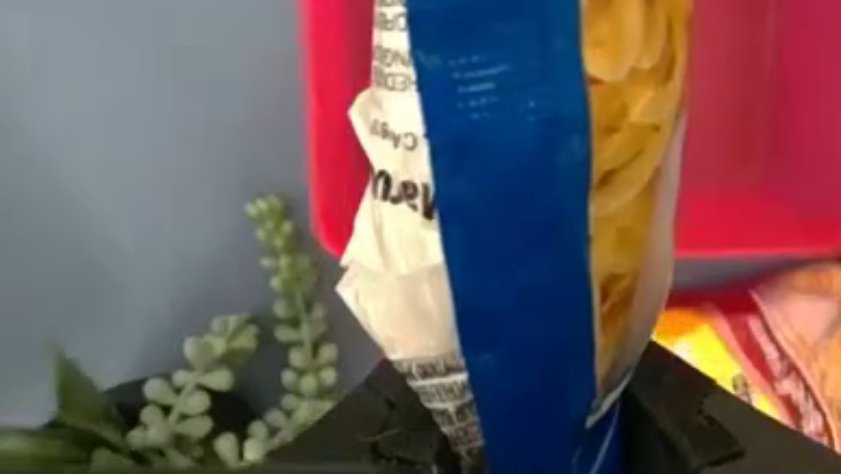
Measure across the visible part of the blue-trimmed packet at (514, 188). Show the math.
Real size ≈ 2.7 cm
Edges: (376, 179), (673, 199)
Apparent size = √((673 − 376)² + (199 − 179)²) = 298 px
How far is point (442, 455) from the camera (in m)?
0.06
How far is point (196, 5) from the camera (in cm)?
25.8
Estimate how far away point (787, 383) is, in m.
0.26
